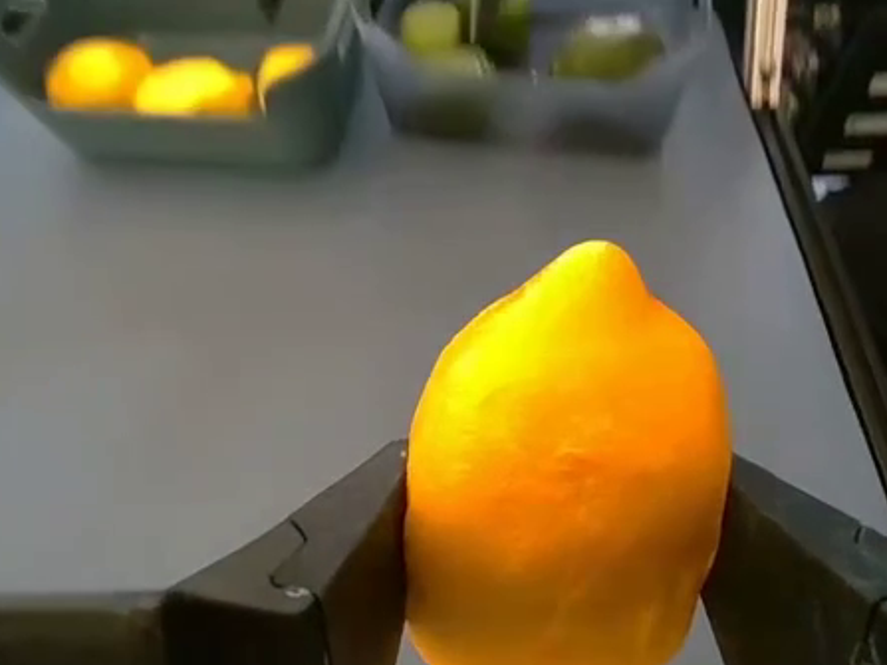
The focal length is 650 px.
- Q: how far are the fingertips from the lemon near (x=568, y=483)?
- 3.0 cm
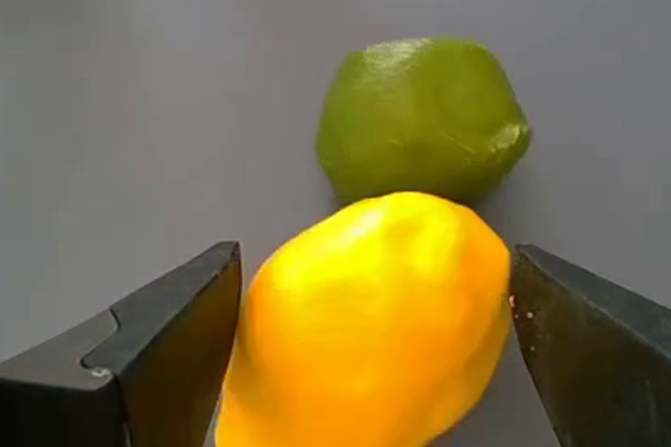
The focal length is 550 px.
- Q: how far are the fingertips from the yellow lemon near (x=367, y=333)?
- 2.4 cm
